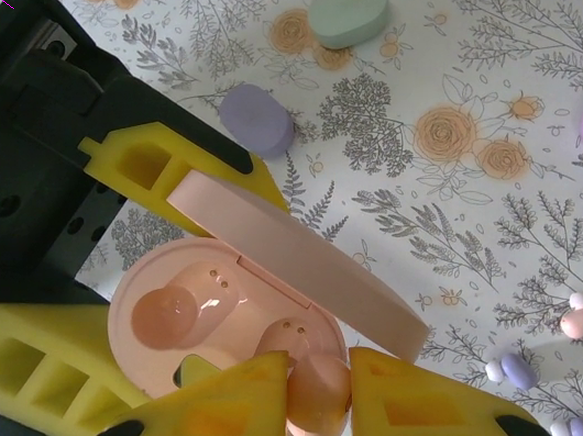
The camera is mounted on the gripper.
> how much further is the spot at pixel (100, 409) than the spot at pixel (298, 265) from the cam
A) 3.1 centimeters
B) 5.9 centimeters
A
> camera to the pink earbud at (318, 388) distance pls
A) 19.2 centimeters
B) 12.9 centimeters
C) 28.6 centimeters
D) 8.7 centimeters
D
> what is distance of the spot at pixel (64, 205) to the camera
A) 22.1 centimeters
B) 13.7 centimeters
B
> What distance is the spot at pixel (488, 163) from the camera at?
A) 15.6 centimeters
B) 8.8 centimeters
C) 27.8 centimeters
C
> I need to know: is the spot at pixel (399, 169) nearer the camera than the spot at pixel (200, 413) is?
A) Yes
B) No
B
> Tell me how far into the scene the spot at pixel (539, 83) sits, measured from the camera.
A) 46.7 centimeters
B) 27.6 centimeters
B
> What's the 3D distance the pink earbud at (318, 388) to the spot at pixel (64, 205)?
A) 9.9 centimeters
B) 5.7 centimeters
A
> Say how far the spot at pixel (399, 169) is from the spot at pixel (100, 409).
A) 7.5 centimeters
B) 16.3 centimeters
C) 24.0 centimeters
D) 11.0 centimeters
C
